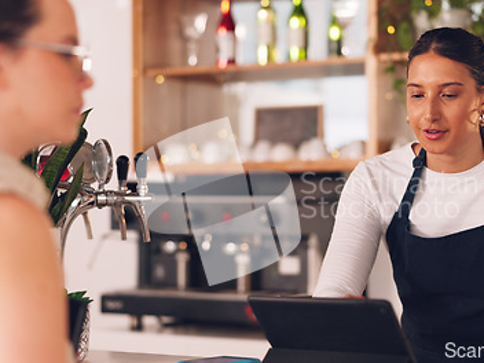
Given the spot at pixel column 389, row 110 and the spot at pixel column 59, row 105, return the one closer to the camera.
The spot at pixel column 59, row 105
i need the depth for the wooden shelf at column 266, row 72
A rough figure will do.
4.7 meters
What's the distance from my viewpoint to the chrome espresso machine at column 184, row 249? A rough figure will do.
4.4 meters
